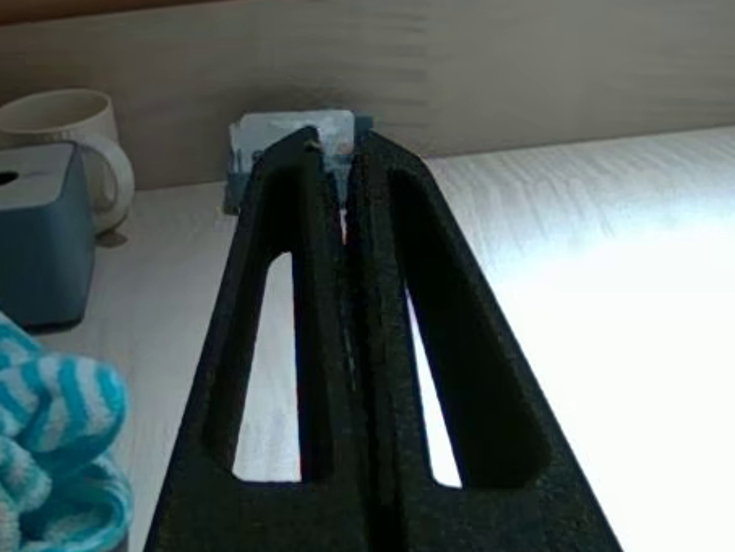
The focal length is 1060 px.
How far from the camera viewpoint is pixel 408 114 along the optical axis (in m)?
0.84

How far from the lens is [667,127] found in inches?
34.66

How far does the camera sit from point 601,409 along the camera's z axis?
0.56 meters

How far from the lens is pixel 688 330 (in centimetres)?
62.7

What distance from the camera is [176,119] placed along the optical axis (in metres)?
0.81

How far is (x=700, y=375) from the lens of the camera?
0.59 metres

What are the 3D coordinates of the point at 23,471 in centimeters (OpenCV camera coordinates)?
(-14.2, 8.1, 42.6)

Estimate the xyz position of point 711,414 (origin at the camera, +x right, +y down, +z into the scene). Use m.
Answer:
(0.172, 0.069, 0.561)

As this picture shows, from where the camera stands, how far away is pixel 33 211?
1.989 ft

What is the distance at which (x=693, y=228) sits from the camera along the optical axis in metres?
0.74

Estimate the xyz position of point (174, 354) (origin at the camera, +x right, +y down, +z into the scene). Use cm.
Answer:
(-11.6, 4.7, 62.6)

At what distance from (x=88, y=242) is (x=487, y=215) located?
0.28 metres

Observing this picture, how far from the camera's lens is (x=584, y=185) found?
80.3 cm
